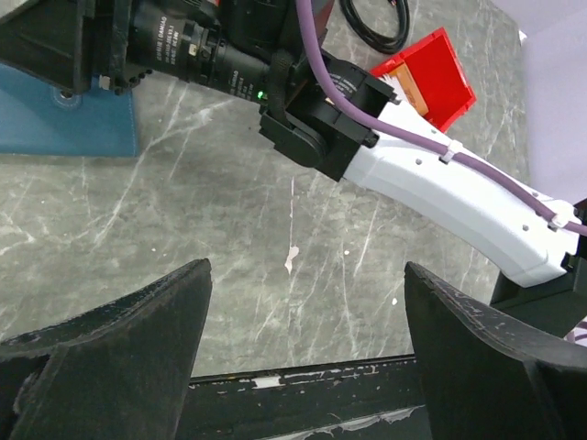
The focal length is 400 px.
1. How far away does point column 295, row 45 sit from the point where this was shot? Measure in meters. Round it.
0.26 meters
2. How far away does point column 343, row 354 sit from the point where this was shot? Measure in meters. Round it.
0.48 meters
3. How far away does point column 183, row 243 sit from the point where this was shot? Measure in meters. Round it.
0.39 meters
